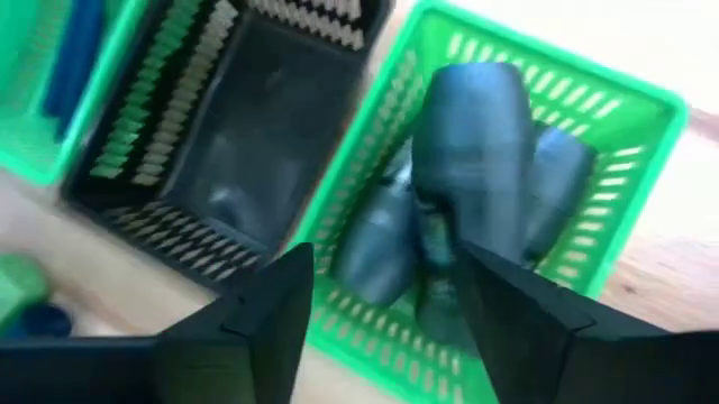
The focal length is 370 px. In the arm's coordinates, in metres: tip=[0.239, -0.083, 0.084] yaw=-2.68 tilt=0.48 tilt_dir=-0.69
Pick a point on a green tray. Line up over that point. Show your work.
Green tray: pixel (625, 116)
Spot straight below the gripper: (405, 252)
Error right in the picture ≈ 0.088 m
Error up in the picture ≈ 0.054 m
Picture right, in the arm's axes = (cos(yaw), sin(yaw)) = (cos(-2.68), sin(-2.68)) = (-0.895, -0.445)
Picture up, in the arm's axes = (-sin(yaw), cos(yaw)) = (0.445, -0.895)
Move = error right * picture right + error up * picture up = 0.088 * (-0.895, -0.445) + 0.054 * (0.445, -0.895) = (-0.055, -0.087) m
New position = tip + move = (0.239, -0.083) + (-0.055, -0.087) = (0.184, -0.170) m
Distance to move = sqrt((-0.055)^2 + (-0.087)^2) = 0.103 m
Already lined up (within 0.02 m)? 0.103 >= 0.02, so no
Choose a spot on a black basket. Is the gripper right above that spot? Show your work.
Black basket: pixel (198, 170)
Spot straight below the gripper: (405, 252)
Error right in the picture ≈ -0.127 m
Error up in the picture ≈ 0.045 m
Picture right, in the arm's axes = (cos(yaw), sin(yaw)) = (cos(-2.68), sin(-2.68)) = (-0.895, -0.445)
Picture up, in the arm's axes = (-sin(yaw), cos(yaw)) = (0.445, -0.895)
Move = error right * picture right + error up * picture up = -0.127 * (-0.895, -0.445) + 0.045 * (0.445, -0.895) = (0.134, 0.016) m
New position = tip + move = (0.239, -0.083) + (0.134, 0.016) = (0.373, -0.067) m
Distance to move = sqrt(0.134^2 + 0.016^2) = 0.135 m
Lined up (within 0.02 m)? 0.135 >= 0.02, so no
